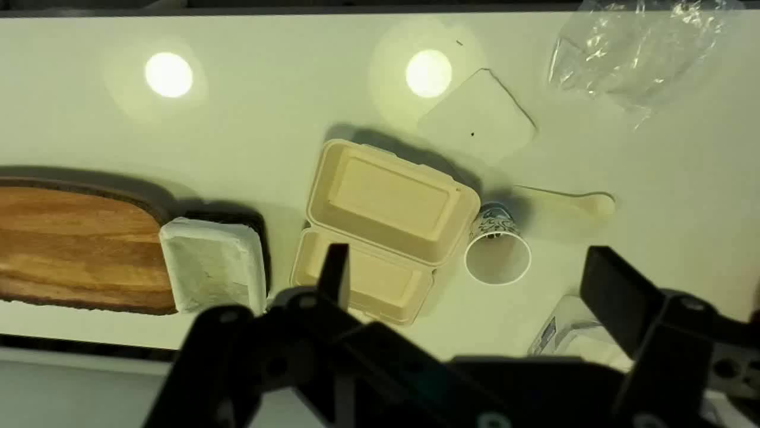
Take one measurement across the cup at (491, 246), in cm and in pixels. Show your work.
True span ~ 10.1 cm
Edges: (475, 218), (512, 283)
Span in the image = sqrt((512 - 475)**2 + (283 - 218)**2) = 75 px
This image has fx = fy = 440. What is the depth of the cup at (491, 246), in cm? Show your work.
Depth = focal length * true span / span in the image = 440 * 10.1 / 75 = 59.3 cm
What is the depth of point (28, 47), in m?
0.643
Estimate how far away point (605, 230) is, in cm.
65.6
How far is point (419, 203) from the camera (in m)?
0.676
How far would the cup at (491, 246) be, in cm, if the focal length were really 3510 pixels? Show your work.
Depth = focal length * true span / span in the image = 3510 * 10.1 / 75 = 472.7 cm
